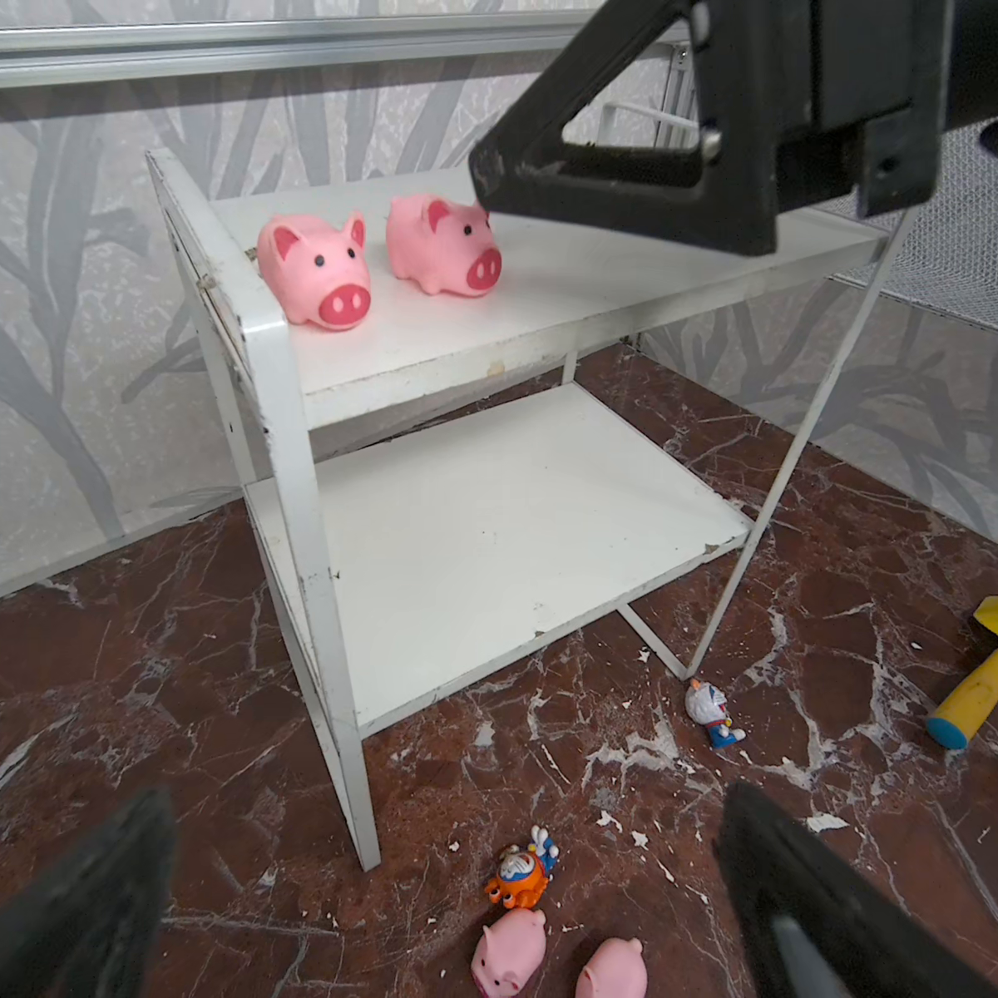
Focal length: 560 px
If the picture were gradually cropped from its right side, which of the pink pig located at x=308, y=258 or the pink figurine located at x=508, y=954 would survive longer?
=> the pink pig
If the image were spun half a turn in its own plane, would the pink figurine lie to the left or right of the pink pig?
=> left
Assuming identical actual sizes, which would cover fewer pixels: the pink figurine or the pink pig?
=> the pink figurine
